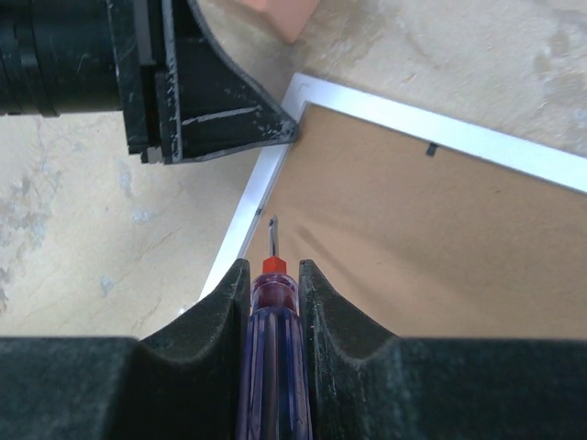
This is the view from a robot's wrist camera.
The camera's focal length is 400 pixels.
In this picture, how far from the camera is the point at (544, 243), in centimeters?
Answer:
Looks like 20.1cm.
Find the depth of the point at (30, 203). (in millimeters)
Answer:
386mm, roughly.
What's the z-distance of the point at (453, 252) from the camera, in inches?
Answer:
It's 8.6in away.
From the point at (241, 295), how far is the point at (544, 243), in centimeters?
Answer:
approx 16.6cm
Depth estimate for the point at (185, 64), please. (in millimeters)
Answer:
That's 198mm.
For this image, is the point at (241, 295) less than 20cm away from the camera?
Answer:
yes
